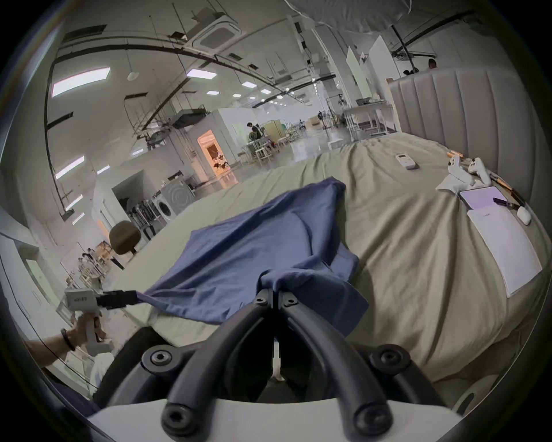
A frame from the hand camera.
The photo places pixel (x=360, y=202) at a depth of 0.4 m.
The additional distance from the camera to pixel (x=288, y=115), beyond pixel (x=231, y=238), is 6.3 m.
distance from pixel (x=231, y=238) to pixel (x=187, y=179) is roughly 8.1 m
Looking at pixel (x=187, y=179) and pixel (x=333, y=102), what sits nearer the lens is pixel (x=333, y=102).
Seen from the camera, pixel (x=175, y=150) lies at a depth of 6.6 m.
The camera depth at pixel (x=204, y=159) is 7.2 m.
